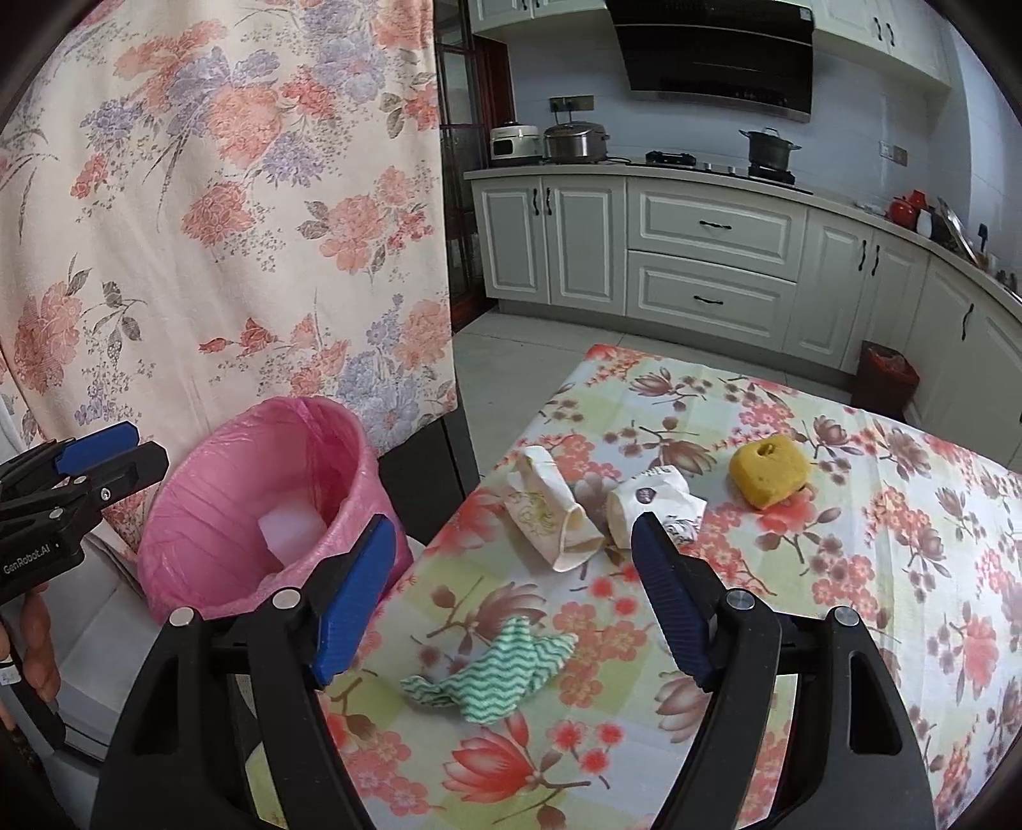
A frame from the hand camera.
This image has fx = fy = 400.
Of the yellow sponge or the crumpled cream paper cup, which would a right-moving sweep hit last?
A) the yellow sponge
B) the crumpled cream paper cup
Answer: A
From this camera angle, which side of the yellow sponge should you search to find the pink liner: left or right?
A) right
B) left
Answer: B
If you traced a finger across the picture starting from its left side, would it hit the crumpled cream paper cup after the pink liner?
A) yes
B) no
Answer: A
